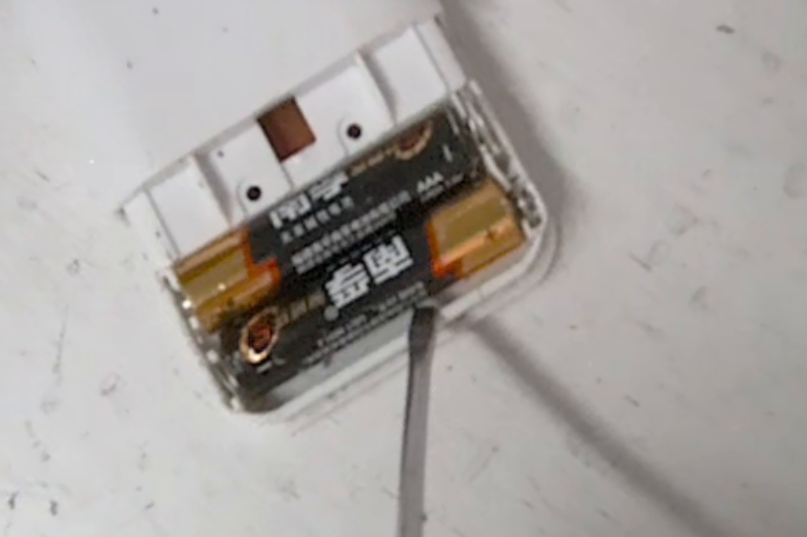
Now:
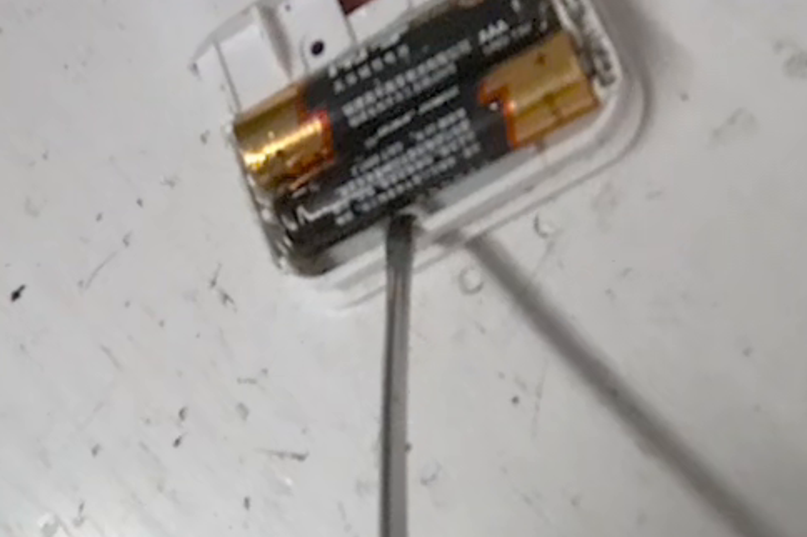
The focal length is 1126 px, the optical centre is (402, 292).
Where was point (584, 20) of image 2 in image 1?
moved
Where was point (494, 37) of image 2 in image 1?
moved
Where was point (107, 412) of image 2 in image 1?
out of view
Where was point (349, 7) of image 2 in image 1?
moved
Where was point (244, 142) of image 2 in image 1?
moved
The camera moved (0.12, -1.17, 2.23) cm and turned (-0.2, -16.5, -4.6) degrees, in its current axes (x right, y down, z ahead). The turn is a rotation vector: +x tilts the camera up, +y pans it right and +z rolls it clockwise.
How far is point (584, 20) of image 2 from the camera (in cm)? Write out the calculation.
Same point in image 1: it moved, so can't triangulate
Estimated depth ≈ 13.7 cm
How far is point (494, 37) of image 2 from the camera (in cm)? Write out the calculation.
Same point in image 1: it moved, so can't triangulate
Estimated depth ≈ 13.7 cm
